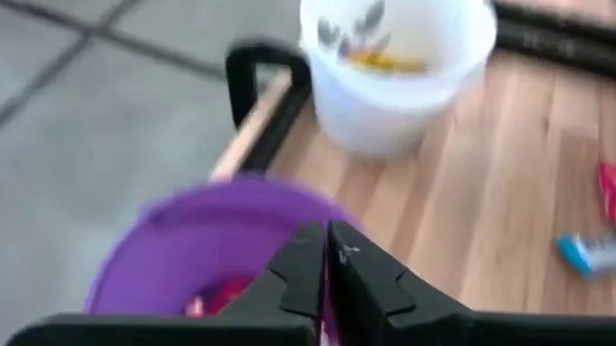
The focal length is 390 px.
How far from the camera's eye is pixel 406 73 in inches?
14.75

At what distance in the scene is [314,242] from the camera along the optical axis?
86mm

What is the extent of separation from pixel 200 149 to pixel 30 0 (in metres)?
1.348

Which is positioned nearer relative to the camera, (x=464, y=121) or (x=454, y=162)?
(x=454, y=162)

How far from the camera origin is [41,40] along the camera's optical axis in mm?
1719

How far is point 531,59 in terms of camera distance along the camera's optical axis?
17.53 inches

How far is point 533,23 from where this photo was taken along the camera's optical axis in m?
0.456

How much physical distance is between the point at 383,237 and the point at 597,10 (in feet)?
1.345

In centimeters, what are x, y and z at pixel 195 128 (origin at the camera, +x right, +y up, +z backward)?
(-42.5, 16.7, -146.1)

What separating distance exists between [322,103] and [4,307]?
4.107 feet

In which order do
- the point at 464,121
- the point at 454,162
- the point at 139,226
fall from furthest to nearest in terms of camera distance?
1. the point at 464,121
2. the point at 454,162
3. the point at 139,226

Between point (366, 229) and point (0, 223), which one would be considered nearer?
point (366, 229)

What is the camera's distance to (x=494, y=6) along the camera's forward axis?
18.40 inches

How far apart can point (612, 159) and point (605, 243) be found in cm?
10.3

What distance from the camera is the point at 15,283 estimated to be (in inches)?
44.29

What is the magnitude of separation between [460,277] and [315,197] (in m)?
0.165

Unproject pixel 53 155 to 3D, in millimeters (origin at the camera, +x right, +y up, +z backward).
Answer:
(-920, 64, -1373)

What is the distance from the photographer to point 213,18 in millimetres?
1839

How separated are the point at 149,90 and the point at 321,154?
140.3cm

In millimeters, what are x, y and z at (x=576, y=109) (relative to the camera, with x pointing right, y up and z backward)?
(273, 65, -406)

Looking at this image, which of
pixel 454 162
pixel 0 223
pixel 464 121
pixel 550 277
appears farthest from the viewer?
pixel 0 223

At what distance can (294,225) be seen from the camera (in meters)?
0.238
